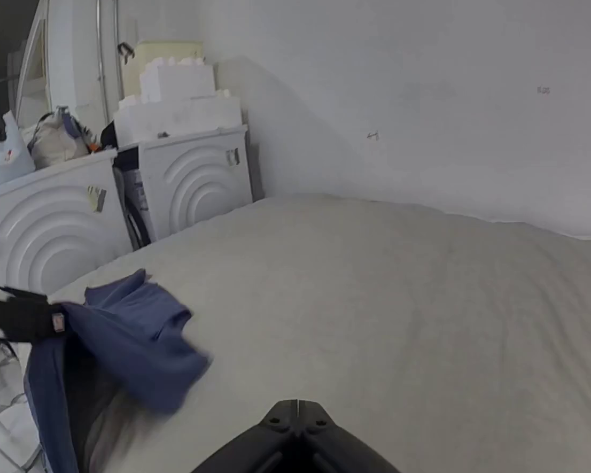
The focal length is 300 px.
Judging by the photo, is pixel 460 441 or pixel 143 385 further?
pixel 143 385

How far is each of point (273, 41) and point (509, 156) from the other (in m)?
1.141

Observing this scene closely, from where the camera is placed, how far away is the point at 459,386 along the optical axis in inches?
12.10

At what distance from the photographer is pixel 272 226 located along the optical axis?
0.946m

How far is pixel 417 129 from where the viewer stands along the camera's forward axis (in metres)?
1.045

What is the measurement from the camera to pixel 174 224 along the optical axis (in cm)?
115.9

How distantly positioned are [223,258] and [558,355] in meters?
0.727

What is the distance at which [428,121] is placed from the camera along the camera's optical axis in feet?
3.309

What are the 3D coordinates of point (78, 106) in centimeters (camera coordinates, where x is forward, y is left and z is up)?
(144.5, 130.4, 82.9)

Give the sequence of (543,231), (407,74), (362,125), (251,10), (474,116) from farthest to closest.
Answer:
(251,10) > (362,125) > (407,74) > (474,116) > (543,231)

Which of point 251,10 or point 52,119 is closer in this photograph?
point 52,119

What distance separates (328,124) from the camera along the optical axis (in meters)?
1.270

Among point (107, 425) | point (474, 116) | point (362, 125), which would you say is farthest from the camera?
point (362, 125)

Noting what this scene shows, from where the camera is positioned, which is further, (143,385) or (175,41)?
(175,41)

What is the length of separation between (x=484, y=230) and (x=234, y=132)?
1109 mm

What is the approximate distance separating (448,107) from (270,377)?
1.046m

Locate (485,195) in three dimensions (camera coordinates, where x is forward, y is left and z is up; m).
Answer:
(0.949, -0.675, 0.164)

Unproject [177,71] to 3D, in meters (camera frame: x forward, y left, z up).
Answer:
(1.110, 0.489, 0.704)

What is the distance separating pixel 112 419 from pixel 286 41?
1.502 metres

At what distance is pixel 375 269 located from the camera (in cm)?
62.0

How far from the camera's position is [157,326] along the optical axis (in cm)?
47.6

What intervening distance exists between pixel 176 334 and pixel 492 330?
507 millimetres

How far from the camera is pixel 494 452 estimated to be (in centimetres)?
21.2
